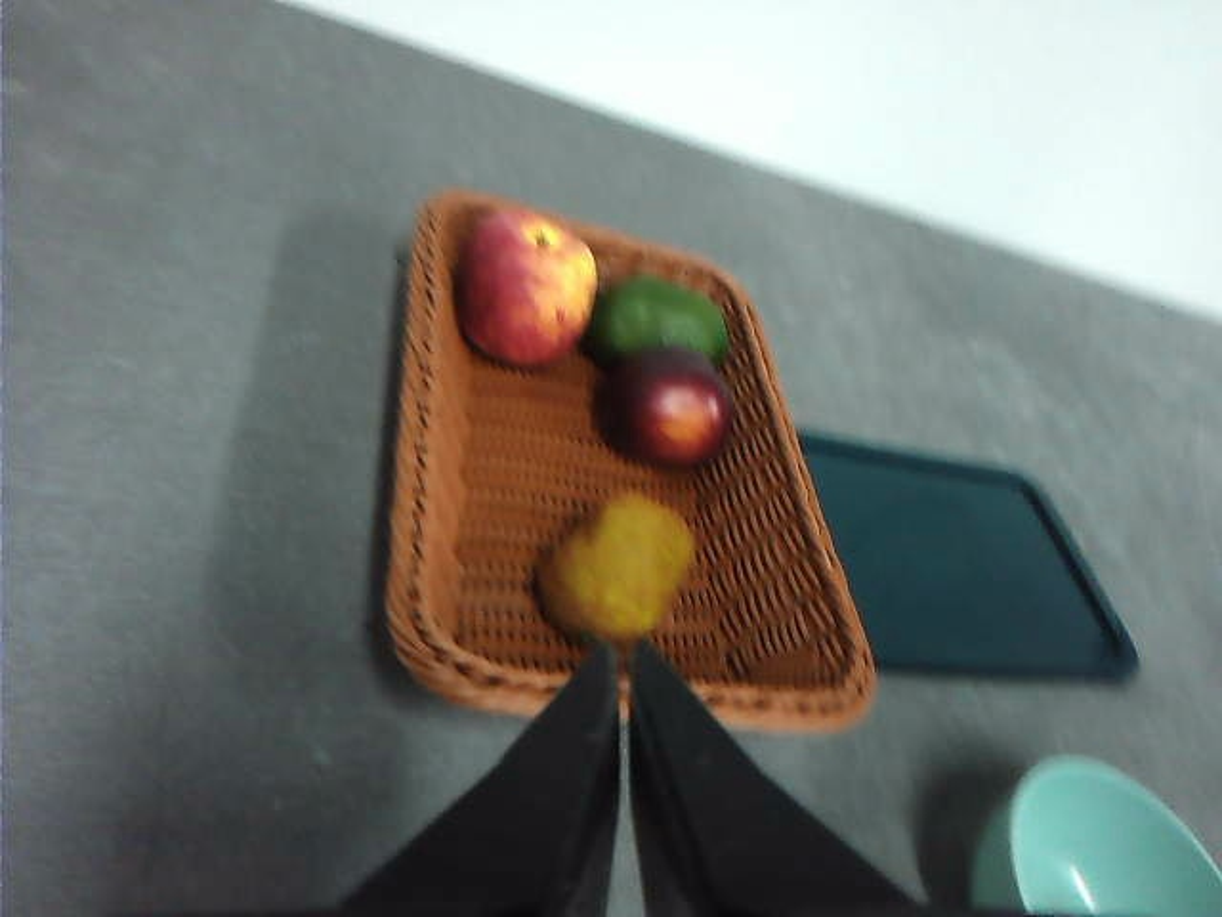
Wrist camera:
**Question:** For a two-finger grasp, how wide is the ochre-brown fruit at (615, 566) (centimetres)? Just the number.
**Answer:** 6.6

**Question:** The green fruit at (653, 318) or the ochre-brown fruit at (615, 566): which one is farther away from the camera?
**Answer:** green fruit

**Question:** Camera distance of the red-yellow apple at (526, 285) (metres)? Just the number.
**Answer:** 0.414

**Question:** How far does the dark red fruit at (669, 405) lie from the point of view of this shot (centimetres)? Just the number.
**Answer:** 41.6

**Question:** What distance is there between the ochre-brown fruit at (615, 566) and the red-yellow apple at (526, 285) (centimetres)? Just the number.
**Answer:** 15.2

